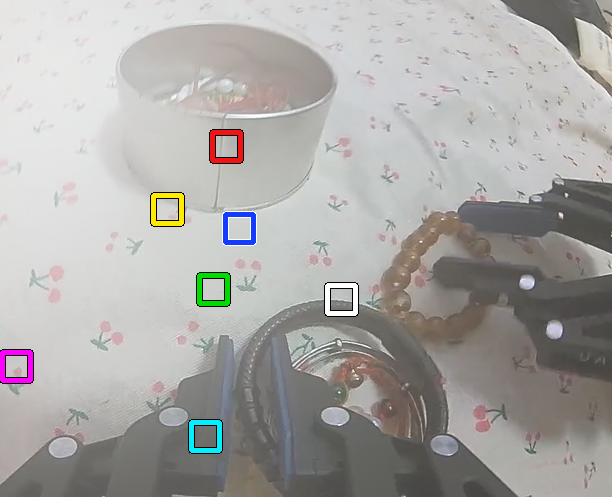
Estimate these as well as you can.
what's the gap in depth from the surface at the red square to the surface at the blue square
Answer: From the camera, the surface at the blue square is more distant than the surface at the red square by 2.4 cm.
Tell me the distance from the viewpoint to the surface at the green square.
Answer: The surface at the green square lies at roughly 13.1 cm from the camera.
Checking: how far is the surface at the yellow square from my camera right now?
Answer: The camera is separated from the surface at the yellow square by 14.3 cm.
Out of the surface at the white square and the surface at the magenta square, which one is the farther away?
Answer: Between the surface at the white square and the surface at the magenta square, the object deeper in the scene is the surface at the white square.
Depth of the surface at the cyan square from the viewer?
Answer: Judging by eye, the surface at the cyan square is 7.3 cm from the camera.
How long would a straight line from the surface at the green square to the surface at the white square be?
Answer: A string stretched from the surface at the green square to the surface at the white square would measure 5.1 cm.
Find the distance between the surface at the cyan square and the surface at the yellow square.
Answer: Measured in 3D, the distance from the surface at the cyan square to the surface at the yellow square is 10.0 cm.
